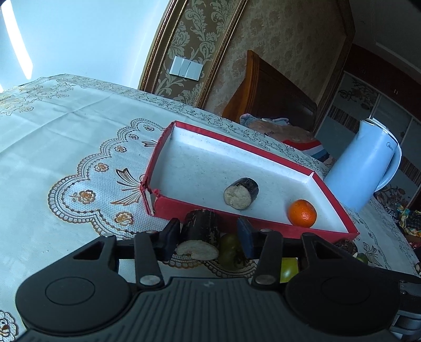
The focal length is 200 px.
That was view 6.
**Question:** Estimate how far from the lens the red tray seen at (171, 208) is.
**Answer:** around 0.164m

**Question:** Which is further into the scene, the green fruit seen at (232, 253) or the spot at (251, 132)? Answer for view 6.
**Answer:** the spot at (251, 132)

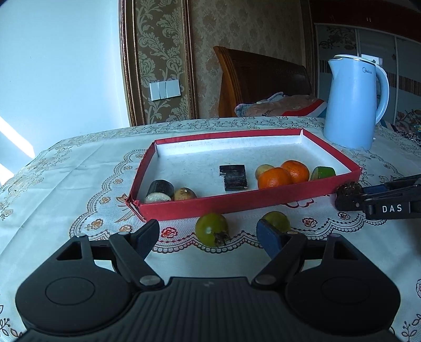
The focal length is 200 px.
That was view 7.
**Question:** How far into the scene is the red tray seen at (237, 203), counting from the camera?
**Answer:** around 0.211m

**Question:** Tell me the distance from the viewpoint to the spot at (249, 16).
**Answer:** around 1.202m

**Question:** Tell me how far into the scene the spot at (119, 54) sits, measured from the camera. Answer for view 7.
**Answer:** around 0.675m

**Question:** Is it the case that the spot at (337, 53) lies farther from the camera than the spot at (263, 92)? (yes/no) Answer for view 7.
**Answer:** yes

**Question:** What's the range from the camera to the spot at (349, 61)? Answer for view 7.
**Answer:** around 0.306m

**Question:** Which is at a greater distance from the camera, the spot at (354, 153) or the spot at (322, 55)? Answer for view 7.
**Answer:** the spot at (322, 55)

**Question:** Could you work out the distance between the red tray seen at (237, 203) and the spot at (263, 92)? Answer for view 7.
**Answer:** around 1.398m

